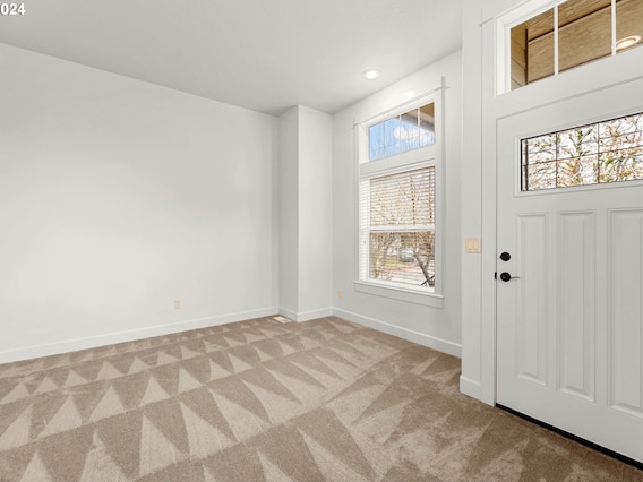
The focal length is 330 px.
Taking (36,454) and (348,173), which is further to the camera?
(348,173)

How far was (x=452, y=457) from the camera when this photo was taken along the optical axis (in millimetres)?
1768

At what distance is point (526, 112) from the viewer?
212 cm

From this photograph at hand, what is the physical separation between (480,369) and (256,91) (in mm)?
3924

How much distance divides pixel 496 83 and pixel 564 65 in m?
0.40

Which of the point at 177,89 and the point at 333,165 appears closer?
the point at 177,89

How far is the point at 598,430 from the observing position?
1.80 metres

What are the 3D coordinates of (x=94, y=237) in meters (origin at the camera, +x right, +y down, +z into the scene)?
(-2.48, -0.04, 3.68)

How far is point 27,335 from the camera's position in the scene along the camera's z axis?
3373mm

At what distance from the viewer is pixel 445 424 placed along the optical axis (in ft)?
6.81

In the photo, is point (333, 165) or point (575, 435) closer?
point (575, 435)

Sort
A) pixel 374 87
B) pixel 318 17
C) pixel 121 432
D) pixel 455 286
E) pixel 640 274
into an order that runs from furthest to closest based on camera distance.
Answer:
pixel 374 87
pixel 455 286
pixel 318 17
pixel 121 432
pixel 640 274

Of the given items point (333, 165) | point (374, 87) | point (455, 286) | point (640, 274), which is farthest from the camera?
point (333, 165)

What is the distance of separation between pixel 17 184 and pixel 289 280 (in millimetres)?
3105

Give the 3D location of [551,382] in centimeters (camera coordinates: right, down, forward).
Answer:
(147, 90, 200)

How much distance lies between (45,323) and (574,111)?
489 centimetres

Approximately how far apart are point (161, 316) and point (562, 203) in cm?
424

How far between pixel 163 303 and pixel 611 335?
430 cm

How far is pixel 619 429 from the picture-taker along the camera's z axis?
1.73 metres

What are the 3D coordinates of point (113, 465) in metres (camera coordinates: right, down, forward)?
(-1.11, 1.20, 1.80)

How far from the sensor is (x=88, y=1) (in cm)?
263

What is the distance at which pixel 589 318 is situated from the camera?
72.9 inches

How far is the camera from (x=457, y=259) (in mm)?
3280
